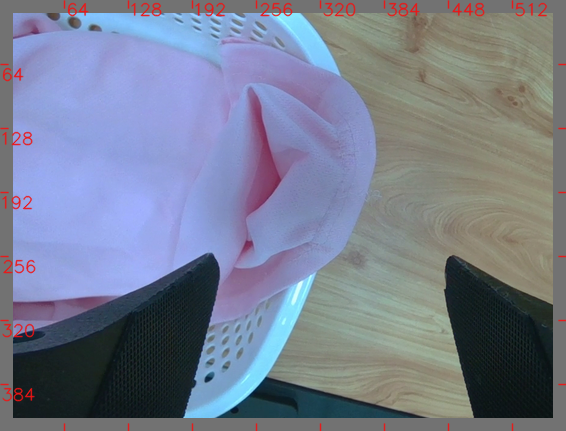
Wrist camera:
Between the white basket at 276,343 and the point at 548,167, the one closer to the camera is the white basket at 276,343.
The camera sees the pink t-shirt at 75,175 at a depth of 24.8 cm.
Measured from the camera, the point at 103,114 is 24.6 cm away.
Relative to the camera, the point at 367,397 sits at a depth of 32.6 cm.
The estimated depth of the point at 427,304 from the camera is 30.9 cm.
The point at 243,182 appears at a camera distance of 19.2 cm.
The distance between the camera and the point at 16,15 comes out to 23.6 cm.
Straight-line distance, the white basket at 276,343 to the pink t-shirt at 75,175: 15.4 cm.
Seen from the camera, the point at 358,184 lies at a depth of 17.0 cm.
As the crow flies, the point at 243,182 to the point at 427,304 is 19.9 cm.
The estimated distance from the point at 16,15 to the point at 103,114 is 6.6 cm.
